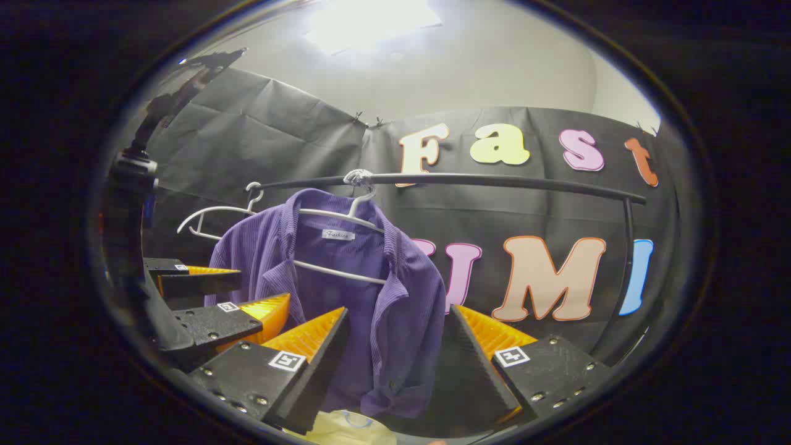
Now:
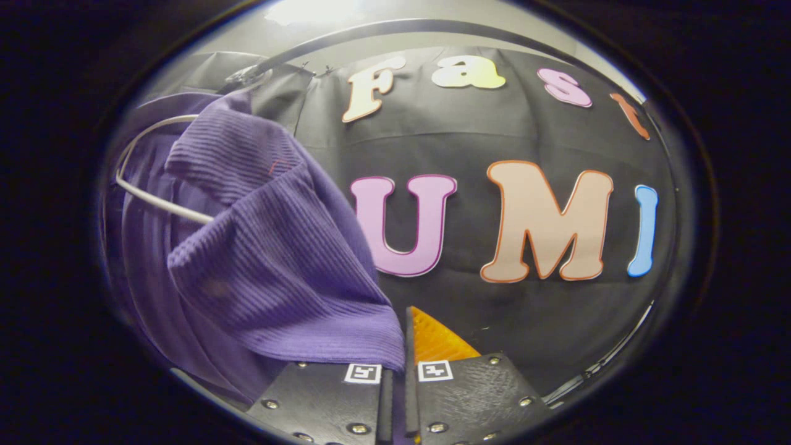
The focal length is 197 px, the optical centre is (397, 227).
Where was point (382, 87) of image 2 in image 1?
[429, 157]
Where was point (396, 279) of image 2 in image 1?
hidden
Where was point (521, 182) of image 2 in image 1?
[527, 252]
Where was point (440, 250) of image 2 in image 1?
[464, 297]
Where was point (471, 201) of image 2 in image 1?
[491, 264]
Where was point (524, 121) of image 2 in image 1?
[538, 198]
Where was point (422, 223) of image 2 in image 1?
[454, 278]
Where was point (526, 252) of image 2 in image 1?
[526, 301]
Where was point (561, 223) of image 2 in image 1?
[555, 281]
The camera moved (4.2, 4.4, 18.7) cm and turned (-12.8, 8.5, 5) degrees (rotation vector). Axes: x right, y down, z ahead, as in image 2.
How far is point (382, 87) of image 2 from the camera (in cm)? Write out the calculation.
In image 1: (429, 157)
Lens distortion: too large to triangulate
Depth by eye ≈ 56.0 cm
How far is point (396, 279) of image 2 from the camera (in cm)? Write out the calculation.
In image 1: hidden, so can't triangulate
Depth by eye ≈ 50.6 cm
